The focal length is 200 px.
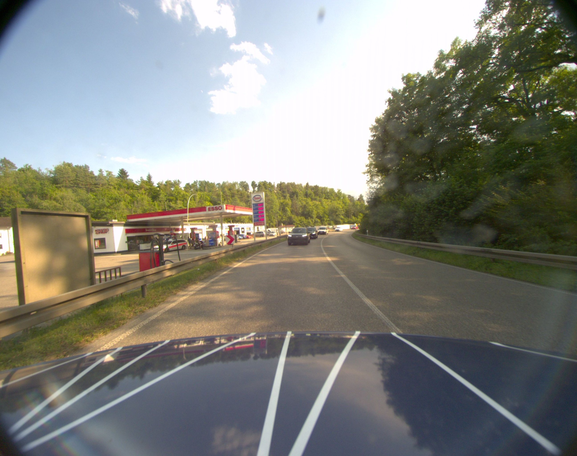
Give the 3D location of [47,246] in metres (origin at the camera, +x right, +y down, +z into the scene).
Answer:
(-4.59, 0.31, 3.85)

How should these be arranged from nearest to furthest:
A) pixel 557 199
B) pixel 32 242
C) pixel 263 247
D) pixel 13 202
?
1. pixel 32 242
2. pixel 557 199
3. pixel 263 247
4. pixel 13 202

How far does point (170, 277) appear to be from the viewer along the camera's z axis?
218 inches

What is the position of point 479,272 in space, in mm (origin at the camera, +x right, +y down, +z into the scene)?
(6400, 1418, 6833)

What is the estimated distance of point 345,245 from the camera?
1862cm

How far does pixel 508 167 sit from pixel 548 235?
26.5 ft

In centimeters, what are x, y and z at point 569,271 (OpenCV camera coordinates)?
(654, 96, 472)

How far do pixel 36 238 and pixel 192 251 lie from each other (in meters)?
23.5

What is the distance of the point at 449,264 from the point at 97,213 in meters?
99.2

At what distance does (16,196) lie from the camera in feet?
198

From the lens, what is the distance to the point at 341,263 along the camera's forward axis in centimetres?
927

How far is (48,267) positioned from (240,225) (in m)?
59.1

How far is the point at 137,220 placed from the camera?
1104 inches

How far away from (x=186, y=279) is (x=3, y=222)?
409 centimetres

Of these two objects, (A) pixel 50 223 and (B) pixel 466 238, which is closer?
(A) pixel 50 223

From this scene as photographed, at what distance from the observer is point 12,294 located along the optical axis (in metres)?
3.29

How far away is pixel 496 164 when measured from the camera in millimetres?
13470

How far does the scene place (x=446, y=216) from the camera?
36.4 ft

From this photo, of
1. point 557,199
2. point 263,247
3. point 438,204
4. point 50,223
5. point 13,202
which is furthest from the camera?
point 13,202

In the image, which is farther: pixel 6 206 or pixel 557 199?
pixel 6 206

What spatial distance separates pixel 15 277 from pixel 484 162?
68.5ft

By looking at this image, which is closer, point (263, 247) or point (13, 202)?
point (263, 247)

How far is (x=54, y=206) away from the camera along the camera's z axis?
183ft
